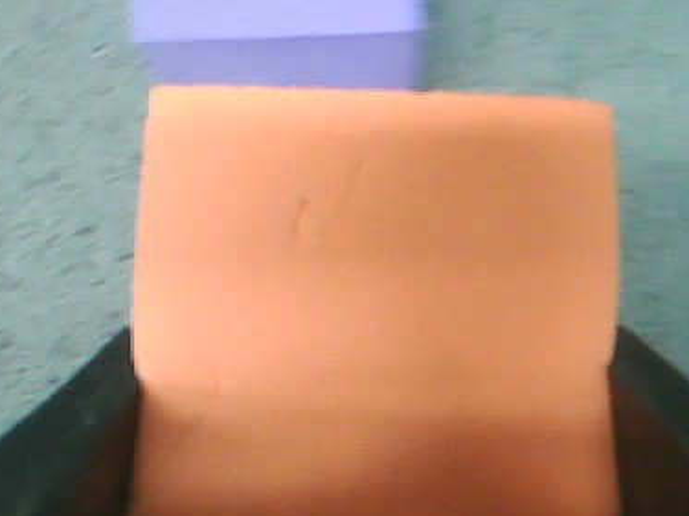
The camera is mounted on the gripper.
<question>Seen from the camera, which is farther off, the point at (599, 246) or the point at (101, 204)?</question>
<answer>the point at (101, 204)</answer>
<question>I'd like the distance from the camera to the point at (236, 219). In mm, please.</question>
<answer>roughly 108 millimeters</answer>
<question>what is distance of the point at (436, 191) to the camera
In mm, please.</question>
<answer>roughly 109 millimeters</answer>
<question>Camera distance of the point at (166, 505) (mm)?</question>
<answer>roughly 102 millimeters</answer>
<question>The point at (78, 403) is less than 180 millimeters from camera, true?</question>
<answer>yes</answer>
